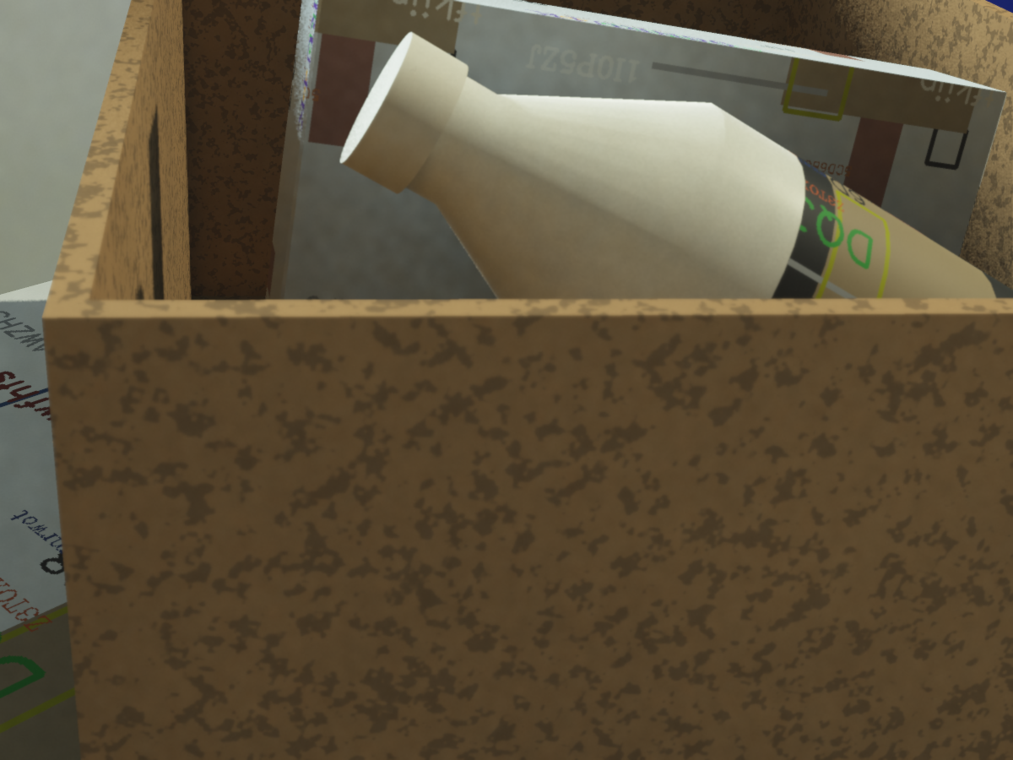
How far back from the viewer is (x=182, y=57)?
0.523 m

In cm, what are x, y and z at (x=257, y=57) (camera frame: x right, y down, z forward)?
(-9.9, -12.8, 53.9)

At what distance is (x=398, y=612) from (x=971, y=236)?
0.938 feet

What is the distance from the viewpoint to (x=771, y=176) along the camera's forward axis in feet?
0.893

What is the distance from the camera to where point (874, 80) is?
0.350 metres

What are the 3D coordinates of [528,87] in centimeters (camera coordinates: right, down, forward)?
(0.5, -7.1, 33.0)

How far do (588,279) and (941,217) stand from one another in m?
0.146

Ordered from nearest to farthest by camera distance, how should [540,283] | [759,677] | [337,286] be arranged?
1. [759,677]
2. [540,283]
3. [337,286]

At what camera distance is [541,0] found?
1.799 ft

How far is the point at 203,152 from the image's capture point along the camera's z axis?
55.3 centimetres

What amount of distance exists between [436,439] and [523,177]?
8.6 centimetres

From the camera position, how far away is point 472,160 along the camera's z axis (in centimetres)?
27.0

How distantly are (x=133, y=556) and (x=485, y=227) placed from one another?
106 mm

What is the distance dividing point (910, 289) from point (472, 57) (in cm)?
11.8

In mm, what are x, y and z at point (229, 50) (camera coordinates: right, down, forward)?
(-110, -130, 536)

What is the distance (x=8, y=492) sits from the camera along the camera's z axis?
0.444 m

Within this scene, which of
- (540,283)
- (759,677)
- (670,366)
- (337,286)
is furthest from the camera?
(337,286)

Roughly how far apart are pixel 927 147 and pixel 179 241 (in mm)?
252

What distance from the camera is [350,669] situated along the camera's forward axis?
0.708 feet

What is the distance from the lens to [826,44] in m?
0.535

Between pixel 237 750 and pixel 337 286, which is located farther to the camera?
pixel 337 286

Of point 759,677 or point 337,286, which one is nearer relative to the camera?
point 759,677

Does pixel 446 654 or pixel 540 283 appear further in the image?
pixel 540 283
